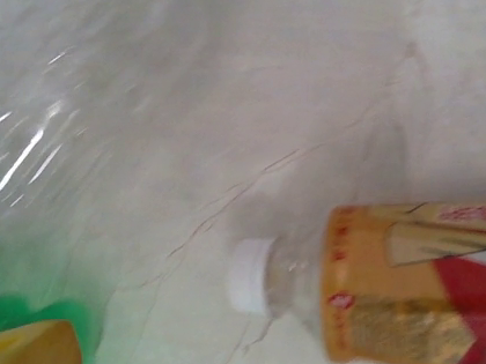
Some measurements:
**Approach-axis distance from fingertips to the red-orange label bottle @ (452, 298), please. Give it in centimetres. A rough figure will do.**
Approx. 4 centimetres.

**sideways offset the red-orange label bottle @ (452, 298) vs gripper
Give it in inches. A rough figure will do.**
About 2 inches to the right.

